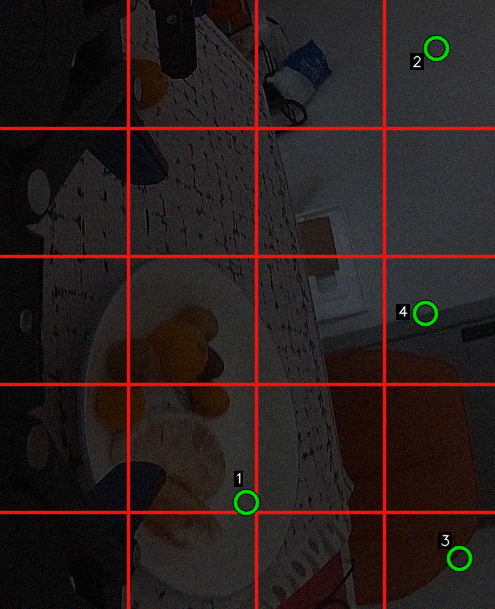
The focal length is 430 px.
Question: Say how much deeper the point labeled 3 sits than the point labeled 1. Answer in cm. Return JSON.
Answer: {"result_cm": 86.8}

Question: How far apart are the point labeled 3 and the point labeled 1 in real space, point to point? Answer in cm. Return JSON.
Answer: {"result_cm": 132.4}

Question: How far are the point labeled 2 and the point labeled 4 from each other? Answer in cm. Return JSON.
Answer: {"result_cm": 127.1}

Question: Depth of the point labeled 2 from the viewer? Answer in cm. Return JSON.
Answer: {"result_cm": 164.8}

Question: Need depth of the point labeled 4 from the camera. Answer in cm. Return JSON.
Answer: {"result_cm": 156.9}

